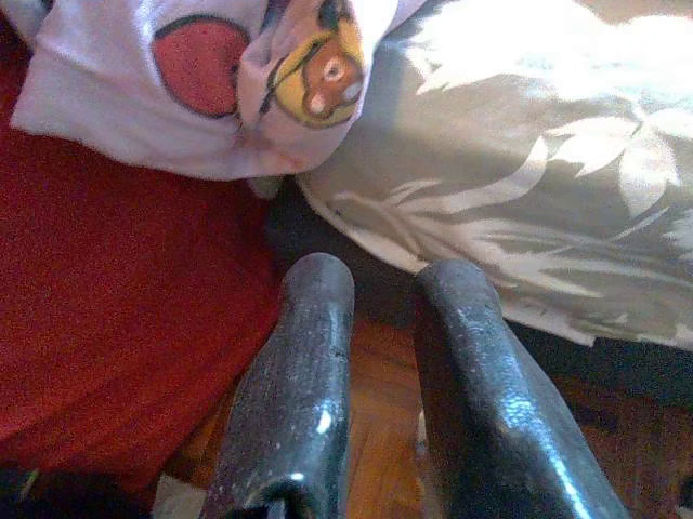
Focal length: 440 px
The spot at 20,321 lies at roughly 31 centimeters from the camera.
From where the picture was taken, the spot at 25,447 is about 37 centimeters away.
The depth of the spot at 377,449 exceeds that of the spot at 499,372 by 51 centimeters.
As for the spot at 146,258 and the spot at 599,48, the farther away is the spot at 146,258.
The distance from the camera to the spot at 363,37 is 19 centimeters.
